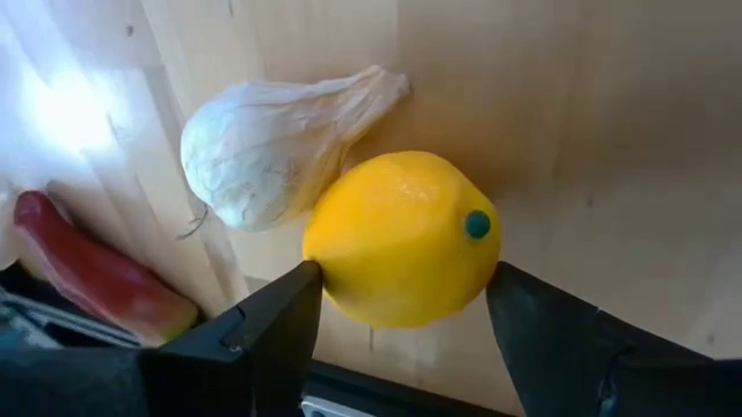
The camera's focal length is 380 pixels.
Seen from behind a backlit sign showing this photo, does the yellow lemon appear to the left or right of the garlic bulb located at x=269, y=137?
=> left
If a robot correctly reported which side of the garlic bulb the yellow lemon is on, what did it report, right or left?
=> right
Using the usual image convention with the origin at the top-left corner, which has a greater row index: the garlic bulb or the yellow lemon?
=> the yellow lemon
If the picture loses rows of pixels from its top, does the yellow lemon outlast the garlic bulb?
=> yes
